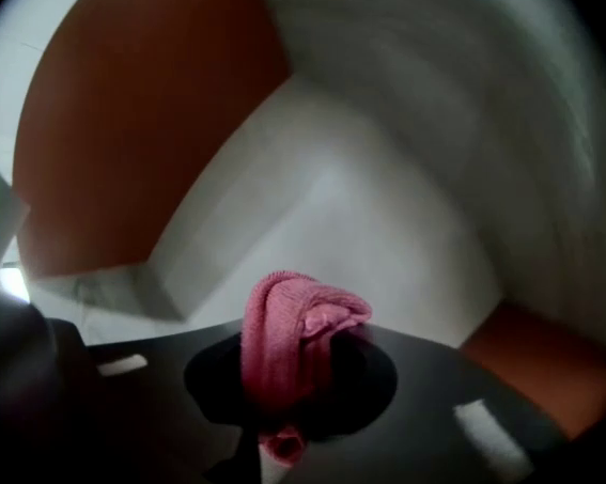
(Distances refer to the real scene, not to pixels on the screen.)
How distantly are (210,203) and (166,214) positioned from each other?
49 mm

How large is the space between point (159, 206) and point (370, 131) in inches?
7.19

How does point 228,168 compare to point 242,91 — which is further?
point 228,168

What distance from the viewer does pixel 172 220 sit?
0.132 m

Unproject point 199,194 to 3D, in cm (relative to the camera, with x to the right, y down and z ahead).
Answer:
(-9.3, -4.2, 12.6)

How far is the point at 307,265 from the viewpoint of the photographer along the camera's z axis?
0.116m

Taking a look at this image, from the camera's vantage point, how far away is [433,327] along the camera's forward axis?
0.340 feet

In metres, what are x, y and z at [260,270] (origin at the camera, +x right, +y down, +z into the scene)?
(-0.033, 0.023, 0.122)

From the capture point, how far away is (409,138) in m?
0.087

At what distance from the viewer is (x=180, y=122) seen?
73 millimetres

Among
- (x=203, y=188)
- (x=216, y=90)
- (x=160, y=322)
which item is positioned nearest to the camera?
(x=216, y=90)

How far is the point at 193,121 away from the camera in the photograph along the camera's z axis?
8.0 cm

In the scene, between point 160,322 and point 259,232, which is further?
point 160,322

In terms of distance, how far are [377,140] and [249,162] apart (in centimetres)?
9.9

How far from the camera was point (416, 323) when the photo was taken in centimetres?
10.6

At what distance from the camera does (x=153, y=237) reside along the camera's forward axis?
12.7cm

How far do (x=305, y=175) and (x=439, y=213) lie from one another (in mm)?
102
